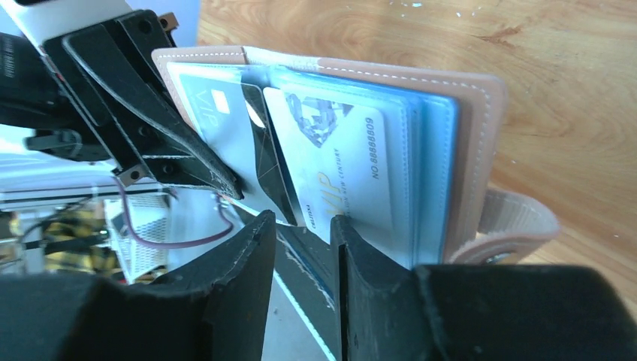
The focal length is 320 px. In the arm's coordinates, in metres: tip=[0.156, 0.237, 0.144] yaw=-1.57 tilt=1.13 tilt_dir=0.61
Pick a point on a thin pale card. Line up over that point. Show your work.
Thin pale card: at (330, 131)
Where the gripper would land: (313, 216)
Offset right in the image ≈ 0.030 m
Offset up in the image ≈ 0.036 m
Image right, in the arm's axes = (cos(yaw), sin(yaw)) = (cos(-1.57), sin(-1.57)) = (0.001, -1.000)
Image up, in the arm's axes = (-sin(yaw), cos(yaw)) = (1.000, 0.001)
Move = offset right × image right + offset up × image up = 0.030 × (0.001, -1.000) + 0.036 × (1.000, 0.001) = (0.036, -0.030) m
New position = tip + move = (0.156, 0.237) + (0.036, -0.030) = (0.192, 0.207) m
Length of the move = √(0.036² + (-0.030)²) = 0.047 m
Lined up already (within 0.02 m)? 0.047 ≥ 0.02, so no
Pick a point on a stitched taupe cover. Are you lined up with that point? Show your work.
Stitched taupe cover: at (511, 222)
Where the gripper would land: (313, 216)
Offset right in the image ≈ 0.077 m
Offset up in the image ≈ 0.005 m
Image right, in the arm's axes = (cos(yaw), sin(yaw)) = (cos(-1.57), sin(-1.57)) = (0.001, -1.000)
Image up, in the arm's axes = (-sin(yaw), cos(yaw)) = (1.000, 0.001)
Move = offset right × image right + offset up × image up = 0.077 × (0.001, -1.000) + 0.005 × (1.000, 0.001) = (0.005, -0.077) m
New position = tip + move = (0.156, 0.237) + (0.005, -0.077) = (0.161, 0.160) m
Length of the move = √(0.005² + (-0.077)²) = 0.077 m
Lined up (within 0.02 m)? 0.077 ≥ 0.02, so no
